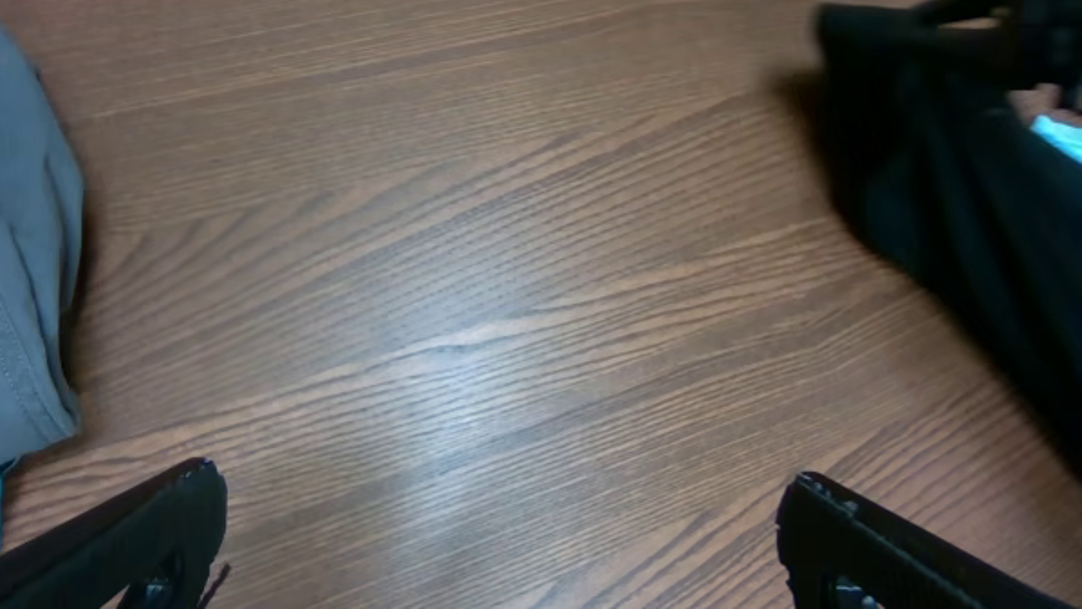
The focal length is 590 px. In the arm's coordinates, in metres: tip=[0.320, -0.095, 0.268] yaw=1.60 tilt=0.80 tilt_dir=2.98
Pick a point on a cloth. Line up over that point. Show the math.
Cloth: at (4, 183)
Spot straight below the gripper: (413, 484)
Gap right in the picture ≈ -0.217 m
Gap up in the picture ≈ 0.140 m
Picture right, in the arm's axes = (cos(yaw), sin(yaw)) = (cos(1.60), sin(1.60)) = (-0.029, 1.000)
Picture up, in the arm's axes = (-sin(yaw), cos(yaw)) = (-1.000, -0.029)
Move = gap right * picture right + gap up * picture up = -0.217 * (-0.029, 1.000) + 0.140 * (-1.000, -0.029) = (-0.134, -0.221) m
Goal = tip + move = (0.320, -0.095) + (-0.134, -0.221) = (0.186, -0.316) m
Distance to move = sqrt((-0.134)^2 + (-0.221)^2) = 0.258 m
Lined up before moving (within 0.02 m)? 0.258 >= 0.02, so no
